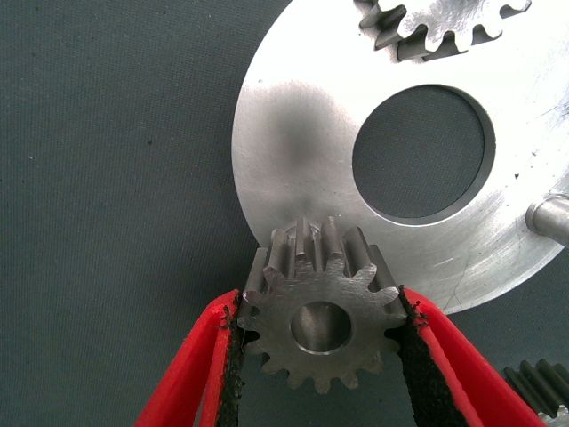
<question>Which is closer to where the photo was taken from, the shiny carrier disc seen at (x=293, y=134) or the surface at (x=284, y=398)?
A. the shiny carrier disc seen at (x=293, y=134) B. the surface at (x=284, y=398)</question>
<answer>A</answer>
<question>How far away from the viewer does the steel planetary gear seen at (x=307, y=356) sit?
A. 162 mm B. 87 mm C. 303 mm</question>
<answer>B</answer>
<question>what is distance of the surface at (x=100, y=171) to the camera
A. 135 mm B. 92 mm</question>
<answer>A</answer>
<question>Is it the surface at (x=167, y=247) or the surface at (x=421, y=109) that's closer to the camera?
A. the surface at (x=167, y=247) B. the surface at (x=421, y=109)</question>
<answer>B</answer>
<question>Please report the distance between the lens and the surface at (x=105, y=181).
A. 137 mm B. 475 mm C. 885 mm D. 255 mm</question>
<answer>A</answer>
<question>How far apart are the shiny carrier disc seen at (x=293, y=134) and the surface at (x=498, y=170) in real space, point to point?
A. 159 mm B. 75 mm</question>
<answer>B</answer>
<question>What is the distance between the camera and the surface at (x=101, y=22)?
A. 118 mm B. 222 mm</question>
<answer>A</answer>
